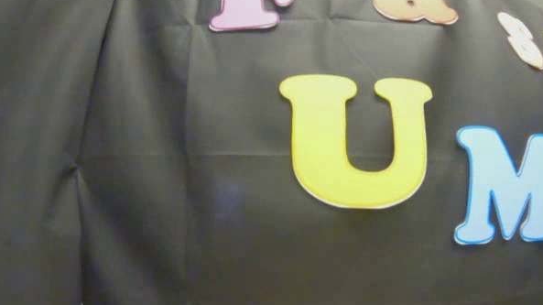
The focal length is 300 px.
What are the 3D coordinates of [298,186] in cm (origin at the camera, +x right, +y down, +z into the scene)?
(6.4, 9.0, 69.4)

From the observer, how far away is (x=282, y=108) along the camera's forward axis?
0.742m

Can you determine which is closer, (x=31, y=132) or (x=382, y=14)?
(x=31, y=132)

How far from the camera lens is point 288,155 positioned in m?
0.713

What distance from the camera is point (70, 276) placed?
0.550m

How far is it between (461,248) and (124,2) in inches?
55.10

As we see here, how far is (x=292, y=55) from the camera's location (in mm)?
770

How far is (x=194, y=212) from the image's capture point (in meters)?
0.699

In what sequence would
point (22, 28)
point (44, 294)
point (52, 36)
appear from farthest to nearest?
point (52, 36), point (22, 28), point (44, 294)

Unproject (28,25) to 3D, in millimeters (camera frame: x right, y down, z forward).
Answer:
(-650, -462, 543)

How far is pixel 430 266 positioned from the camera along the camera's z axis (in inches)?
24.53

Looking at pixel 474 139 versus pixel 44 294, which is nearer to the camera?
pixel 44 294

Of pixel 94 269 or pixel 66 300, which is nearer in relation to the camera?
pixel 66 300

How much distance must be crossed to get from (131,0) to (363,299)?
1326 mm

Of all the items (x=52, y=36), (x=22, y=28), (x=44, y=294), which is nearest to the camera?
(x=44, y=294)

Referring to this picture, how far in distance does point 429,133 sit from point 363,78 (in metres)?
0.233

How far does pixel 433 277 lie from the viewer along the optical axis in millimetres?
616

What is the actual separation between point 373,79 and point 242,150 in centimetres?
40.7

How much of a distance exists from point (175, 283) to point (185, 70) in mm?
670

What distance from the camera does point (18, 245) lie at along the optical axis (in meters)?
0.445

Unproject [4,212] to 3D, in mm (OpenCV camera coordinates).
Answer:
(-585, 124, 433)

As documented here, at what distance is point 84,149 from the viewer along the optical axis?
0.705m

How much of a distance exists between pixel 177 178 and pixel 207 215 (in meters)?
0.135
